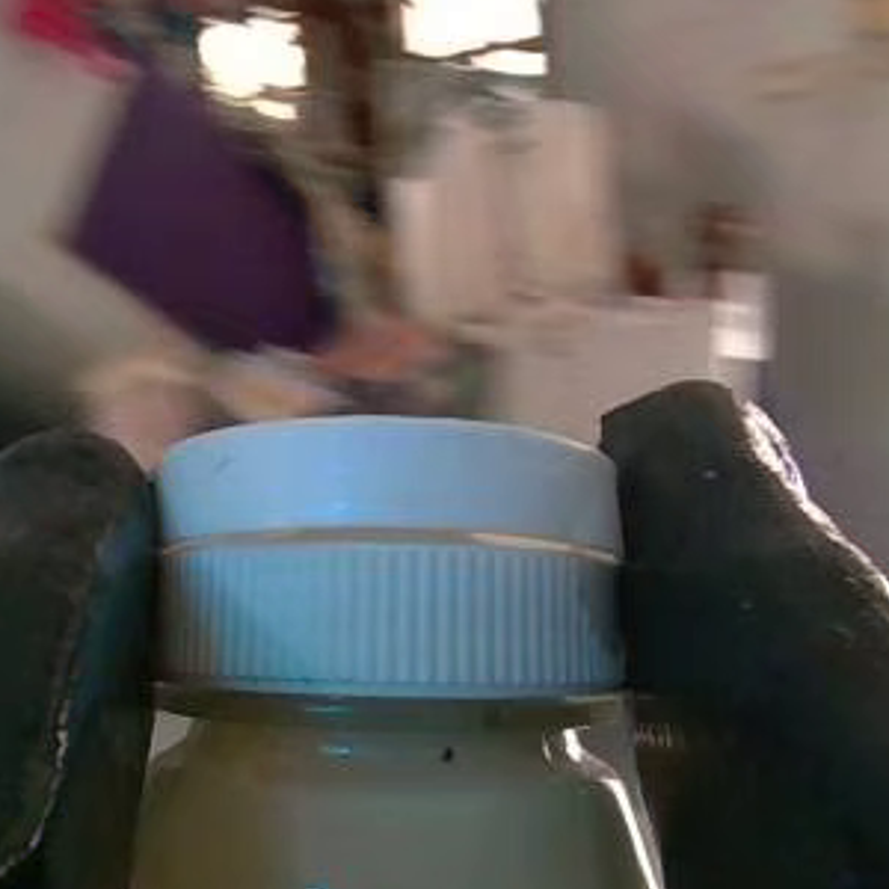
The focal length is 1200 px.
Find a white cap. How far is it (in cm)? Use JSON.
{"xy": [434, 558], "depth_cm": 8.0}
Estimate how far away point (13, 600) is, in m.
0.070
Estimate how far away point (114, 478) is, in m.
0.083
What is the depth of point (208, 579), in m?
0.084
